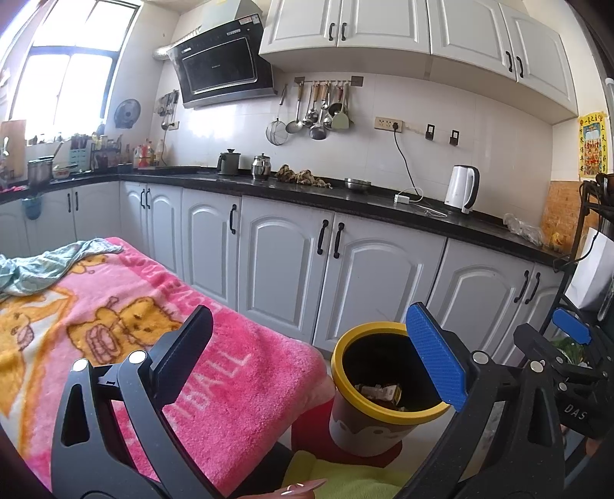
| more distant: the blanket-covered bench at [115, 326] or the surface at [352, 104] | surface at [352, 104] |
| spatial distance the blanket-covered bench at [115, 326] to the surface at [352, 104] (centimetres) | 143.4 |
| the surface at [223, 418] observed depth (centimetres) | 20.3 |
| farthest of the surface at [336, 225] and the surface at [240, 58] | surface at [240, 58] |
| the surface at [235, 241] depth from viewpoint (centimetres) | 99.7 |
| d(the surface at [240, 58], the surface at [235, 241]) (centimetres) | 119.3 |
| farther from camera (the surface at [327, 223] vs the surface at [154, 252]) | surface at [154, 252] |
